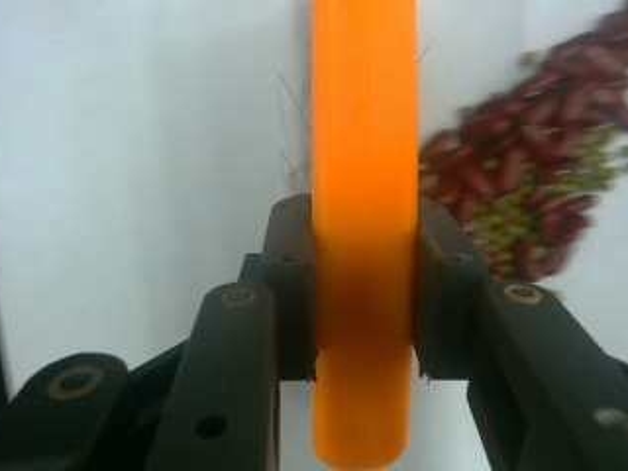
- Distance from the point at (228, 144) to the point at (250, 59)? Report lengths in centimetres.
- approx. 3.2 centimetres
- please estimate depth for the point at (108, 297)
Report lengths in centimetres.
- approx. 16.8 centimetres
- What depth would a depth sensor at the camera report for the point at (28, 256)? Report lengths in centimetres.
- approx. 17.2 centimetres
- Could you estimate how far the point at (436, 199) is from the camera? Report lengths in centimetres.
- approx. 14.7 centimetres
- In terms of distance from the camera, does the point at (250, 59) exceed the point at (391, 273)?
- yes
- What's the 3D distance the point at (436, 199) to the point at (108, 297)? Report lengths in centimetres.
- approx. 13.0 centimetres
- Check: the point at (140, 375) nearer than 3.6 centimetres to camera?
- no
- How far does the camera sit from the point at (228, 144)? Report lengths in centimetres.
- approx. 15.8 centimetres
